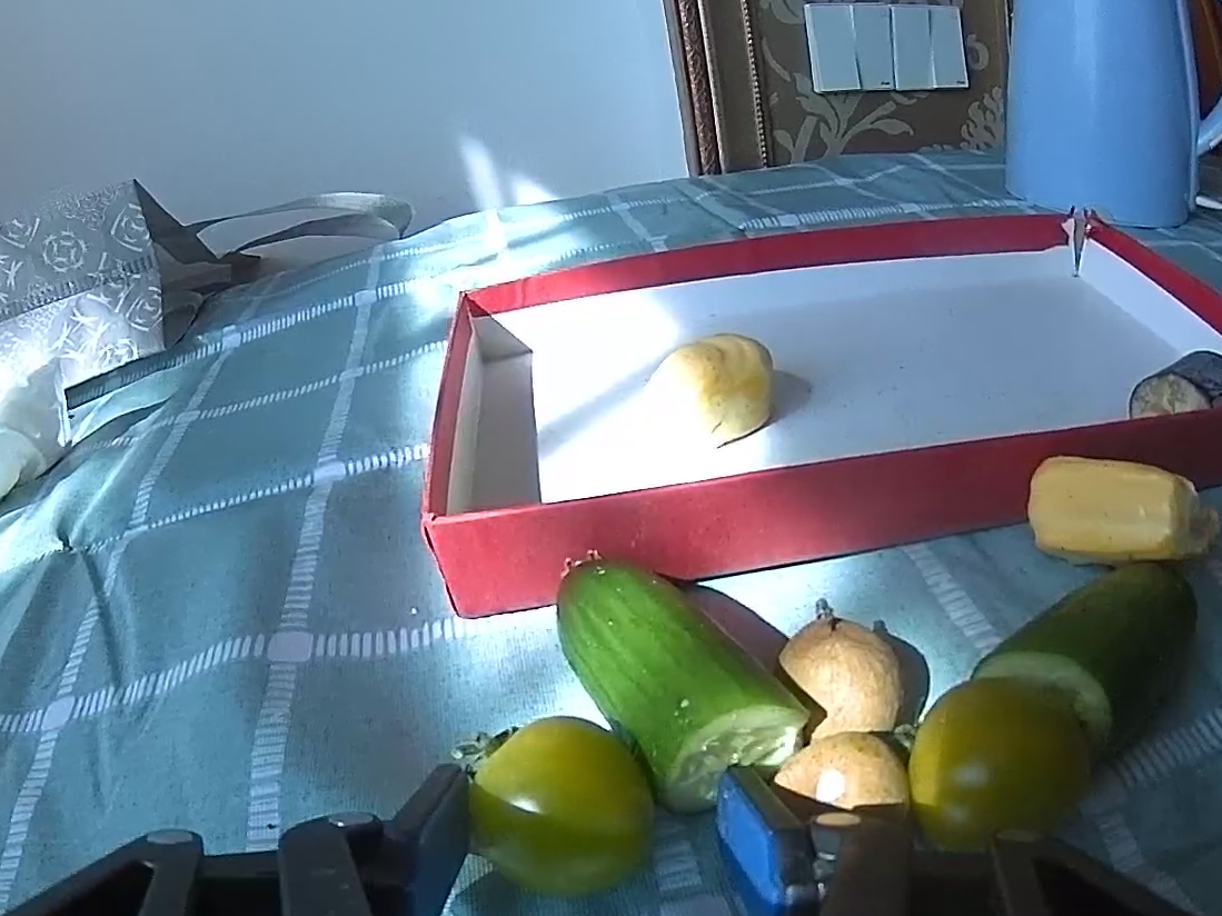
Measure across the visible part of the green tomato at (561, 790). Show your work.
True size ≈ 3.3 cm
Endpoints: (561, 717), (561, 896)
Size in pixels = 896 - 717 = 179 px
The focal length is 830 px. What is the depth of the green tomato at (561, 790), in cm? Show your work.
Depth = focal length * true size / size in pixels = 830 * 3.3 / 179 = 15.3 cm
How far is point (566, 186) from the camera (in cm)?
74.5
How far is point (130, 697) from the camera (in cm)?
22.1
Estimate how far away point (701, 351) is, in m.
0.269
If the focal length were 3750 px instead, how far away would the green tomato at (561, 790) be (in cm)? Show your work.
Depth = focal length * true size / size in pixels = 3750 * 3.3 / 179 = 69.1 cm
